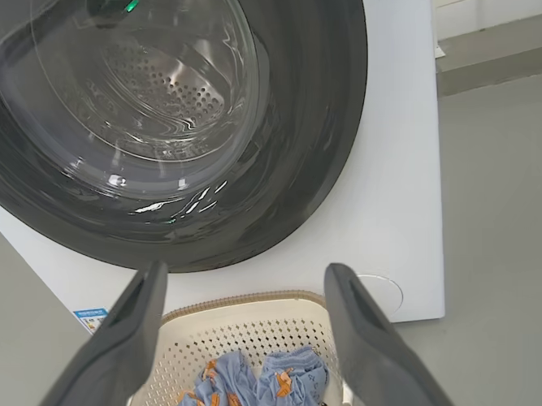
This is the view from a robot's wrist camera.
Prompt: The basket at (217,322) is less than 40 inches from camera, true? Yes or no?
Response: Yes.

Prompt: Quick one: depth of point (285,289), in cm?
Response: 55.6 centimeters.

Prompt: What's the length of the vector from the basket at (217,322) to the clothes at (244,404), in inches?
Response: 4.8 inches.

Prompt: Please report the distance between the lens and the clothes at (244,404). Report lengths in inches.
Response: 19.0 inches.

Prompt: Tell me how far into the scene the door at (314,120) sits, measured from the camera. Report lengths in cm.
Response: 36.5 centimeters.

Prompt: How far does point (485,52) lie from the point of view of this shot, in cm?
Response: 109.2 centimeters.

